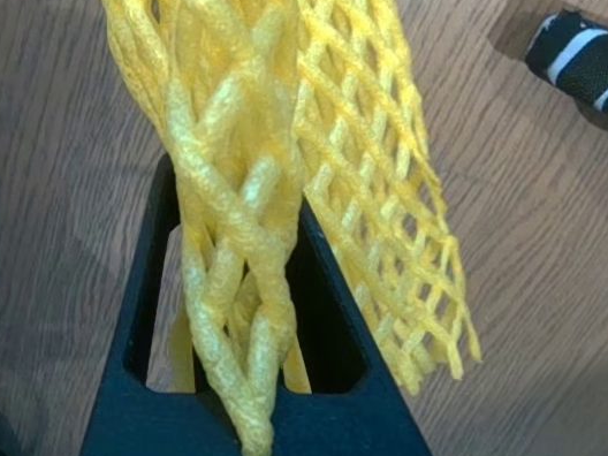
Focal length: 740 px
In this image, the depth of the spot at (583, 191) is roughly 0.477 m.
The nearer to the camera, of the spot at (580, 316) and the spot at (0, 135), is the spot at (0, 135).
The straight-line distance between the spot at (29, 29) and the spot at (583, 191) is 0.338 m.
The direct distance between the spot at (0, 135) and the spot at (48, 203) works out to 0.052 m.
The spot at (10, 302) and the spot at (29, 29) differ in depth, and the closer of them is the spot at (29, 29).
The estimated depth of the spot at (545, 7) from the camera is 0.416 m.
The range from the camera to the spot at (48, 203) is 0.435 m.
